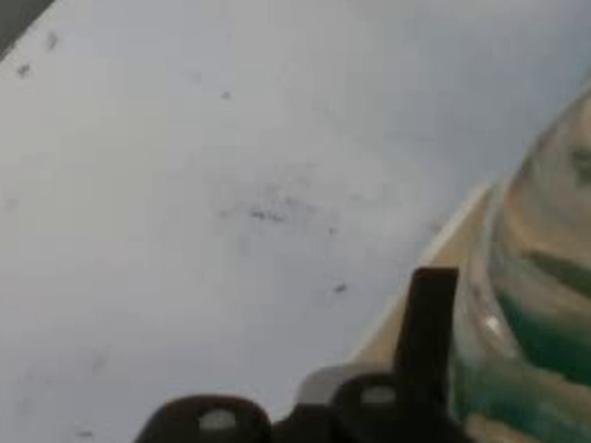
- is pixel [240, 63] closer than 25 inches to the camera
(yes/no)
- Yes
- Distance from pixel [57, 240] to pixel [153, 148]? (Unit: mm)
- About 44 millimetres, straight-line.
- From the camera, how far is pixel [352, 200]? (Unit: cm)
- Estimated at 39.6 centimetres.
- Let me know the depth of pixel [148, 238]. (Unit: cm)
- Close to 38.5 centimetres.
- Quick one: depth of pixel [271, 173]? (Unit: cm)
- It's 40.3 centimetres away.
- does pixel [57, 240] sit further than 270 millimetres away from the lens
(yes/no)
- Yes
